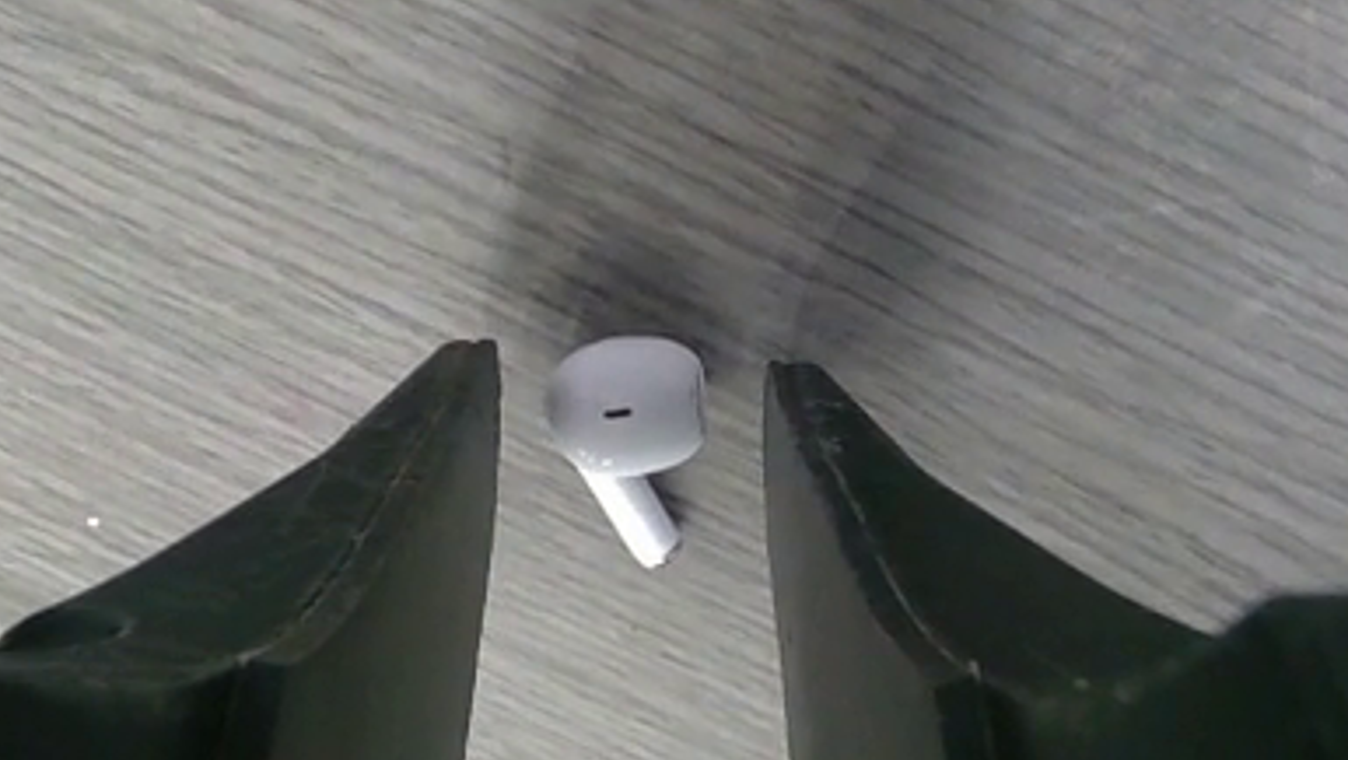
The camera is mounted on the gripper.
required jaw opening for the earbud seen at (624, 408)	1.4 cm
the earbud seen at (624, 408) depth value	14.7 cm
